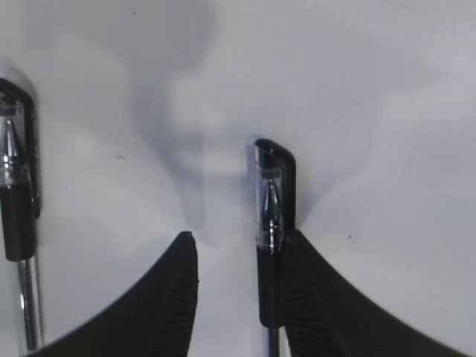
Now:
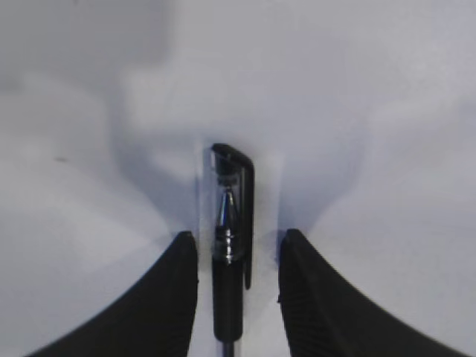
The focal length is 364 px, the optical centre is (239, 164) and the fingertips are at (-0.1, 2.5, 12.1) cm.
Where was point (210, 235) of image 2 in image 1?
[255, 226]
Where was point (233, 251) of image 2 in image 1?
[275, 241]
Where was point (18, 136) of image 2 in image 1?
[79, 134]
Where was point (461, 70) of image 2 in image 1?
out of view
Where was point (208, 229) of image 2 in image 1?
[252, 220]
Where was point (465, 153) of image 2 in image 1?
out of view
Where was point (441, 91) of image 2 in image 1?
out of view
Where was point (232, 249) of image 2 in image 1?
[274, 239]
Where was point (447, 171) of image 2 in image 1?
out of view
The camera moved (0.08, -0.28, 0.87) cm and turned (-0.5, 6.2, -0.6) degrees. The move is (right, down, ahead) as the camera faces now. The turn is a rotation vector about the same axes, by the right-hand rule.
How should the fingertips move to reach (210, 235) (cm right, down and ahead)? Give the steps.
In image 1: (255, 226)
Lens distortion: small
Corrected for the turn = (255, 226) rotated by (0.5, -6.2, 0.6) degrees = (215, 223)
Parallax in y = 223 - 235 = -12 px
Pixels from centre = 223 - 164 = 59 px
Depth = (focal length * move down - pixels from centre * move ahead) / parallax = (364 * (-0.28) - 59 * 0.87) / (-12) = (-101.92 - 51.33) / (-12) = -153.25 / (-12) = 12.8 cm
Right of the camera = (x - centre x) * depth / focal length = (210 - 239) * 12.8 / 364 = -1.0 cm
Down from the camera = (y - centre y) * depth / focal length = (235 - 164) * 12.8 / 364 = 2.5 cm
From the fingertips = (right, down, depth) - fingertips = (-1.0, 2.5, 12.8) - (-0.1, 2.5, 12.1) = (-0.9, 0.0, 0.7) cm
Between the fingers? maybe
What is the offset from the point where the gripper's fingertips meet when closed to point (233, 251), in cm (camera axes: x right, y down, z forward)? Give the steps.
In image 1: (275, 241)
Lens distortion: small
Corrected for the turn = (275, 241) rotated by (0.5, -6.2, 0.6) degrees = (235, 237)
Parallax in y = 237 - 251 = -14 px
Pixels from centre = 237 - 164 = 73 px
Depth = (focal length * move down - pixels from centre * move ahead) / parallax = (364 * (-0.28) - 73 * 0.87) / (-14) = (-101.92 - 63.51) / (-14) = -165.43 / (-14) = 11.8 cm
Right of the camera = (x - centre x) * depth / focal length = (233 - 239) * 11.8 / 364 = -0.2 cm
Down from the camera = (y - centre y) * depth / focal length = (251 - 164) * 11.8 / 364 = 2.8 cm
From the fingertips = (right, down, depth) - fingertips = (-0.2, 2.8, 11.8) - (-0.1, 2.5, 12.1) = (-0.1, 0.3, -0.3) cm
Between the fingers? yes
